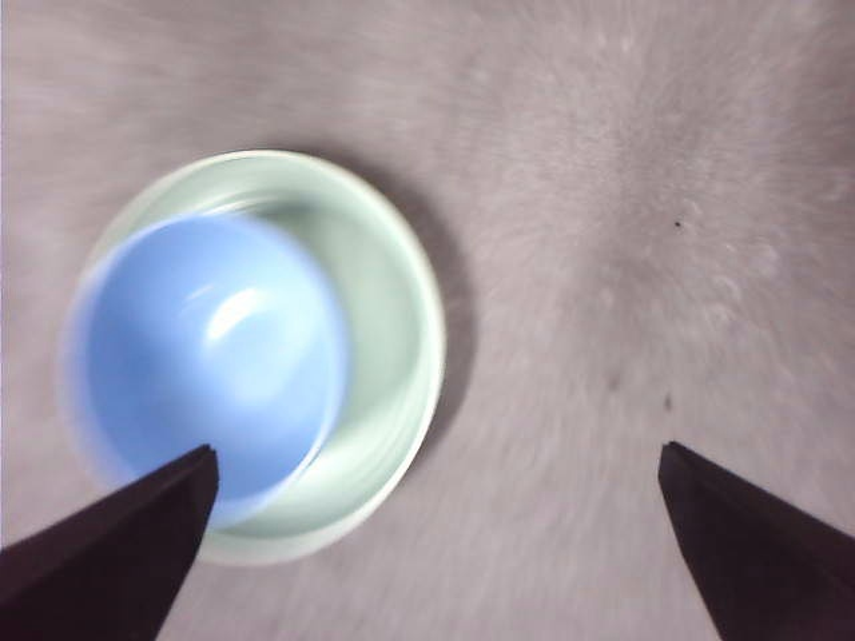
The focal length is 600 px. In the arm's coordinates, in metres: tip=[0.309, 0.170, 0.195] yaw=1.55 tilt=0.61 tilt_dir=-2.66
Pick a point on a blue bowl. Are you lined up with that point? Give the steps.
Blue bowl: at (209, 334)
Going straight down, the gripper lands at: (549, 435)
Error right in the picture ≈ -0.170 m
Error up in the picture ≈ 0.047 m
Picture right, in the arm's axes = (cos(yaw), sin(yaw)) = (cos(1.55), sin(1.55)) = (0.021, 1.000)
Picture up, in the arm's axes = (-sin(yaw), cos(yaw)) = (-1.000, 0.021)
Move = error right × picture right + error up × picture up = -0.170 × (0.021, 1.000) + 0.047 × (-1.000, 0.021) = (-0.051, -0.169) m
Target = tip + move = (0.309, 0.170) + (-0.051, -0.169) = (0.258, 0.001) m
Length of the move = √((-0.051)² + (-0.169)²) = 0.177 m
Lined up (within 0.02 m)? 0.177 ≥ 0.02, so no
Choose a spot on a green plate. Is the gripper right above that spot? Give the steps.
Green plate: at (357, 234)
Going straight down, the gripper lands at: (549, 435)
Error right in the picture ≈ -0.089 m
Error up in the picture ≈ 0.096 m
Picture right, in the arm's axes = (cos(yaw), sin(yaw)) = (cos(1.55), sin(1.55)) = (0.021, 1.000)
Picture up, in the arm's axes = (-sin(yaw), cos(yaw)) = (-1.000, 0.021)
Move = error right × picture right + error up × picture up = -0.089 × (0.021, 1.000) + 0.096 × (-1.000, 0.021) = (-0.098, -0.087) m
Target = tip + move = (0.309, 0.170) + (-0.098, -0.087) = (0.211, 0.083) m
Length of the move = √((-0.098)² + (-0.087)²) = 0.131 m
Lined up (within 0.02 m)? 0.131 ≥ 0.02, so no
